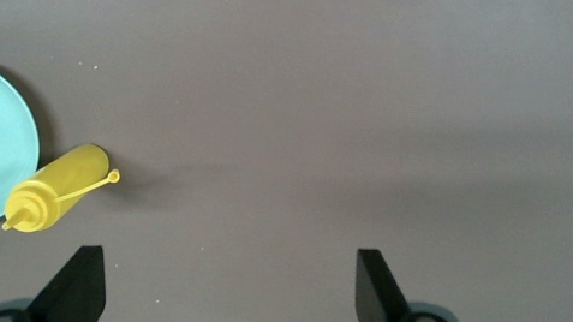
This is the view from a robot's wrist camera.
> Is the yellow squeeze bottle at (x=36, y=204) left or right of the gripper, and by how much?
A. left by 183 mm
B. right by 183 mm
A. left by 183 mm
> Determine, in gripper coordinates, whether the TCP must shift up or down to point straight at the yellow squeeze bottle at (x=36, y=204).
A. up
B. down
B. down
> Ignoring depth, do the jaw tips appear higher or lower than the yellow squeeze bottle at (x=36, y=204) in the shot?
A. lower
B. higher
A. lower
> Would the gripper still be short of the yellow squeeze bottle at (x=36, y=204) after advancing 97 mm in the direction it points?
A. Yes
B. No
A. Yes
